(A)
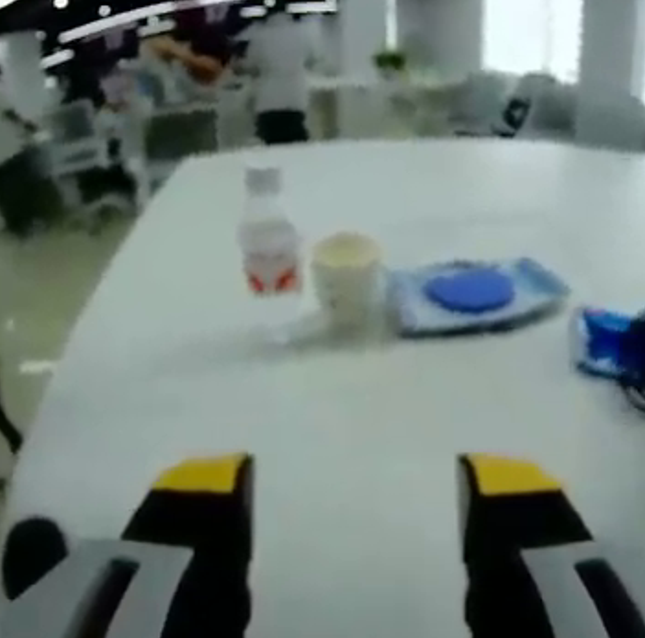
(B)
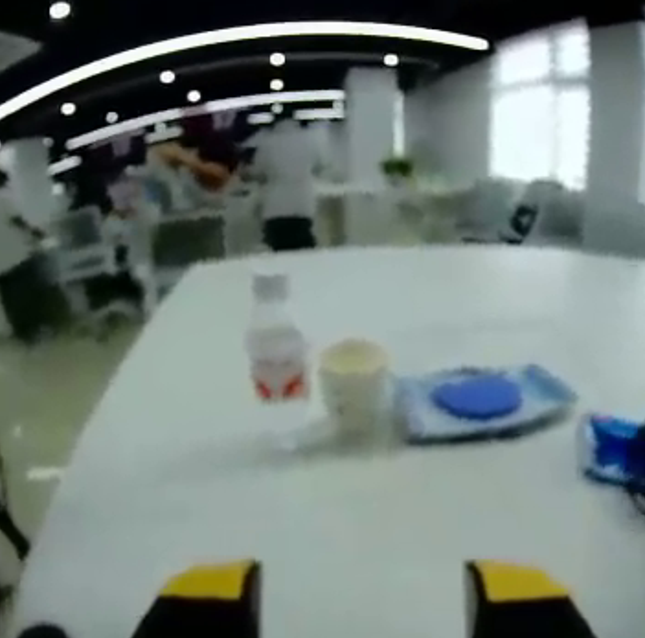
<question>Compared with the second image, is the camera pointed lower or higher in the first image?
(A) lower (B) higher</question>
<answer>A</answer>
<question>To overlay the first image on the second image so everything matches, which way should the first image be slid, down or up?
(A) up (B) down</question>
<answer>B</answer>
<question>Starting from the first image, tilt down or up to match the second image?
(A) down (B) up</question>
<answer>B</answer>
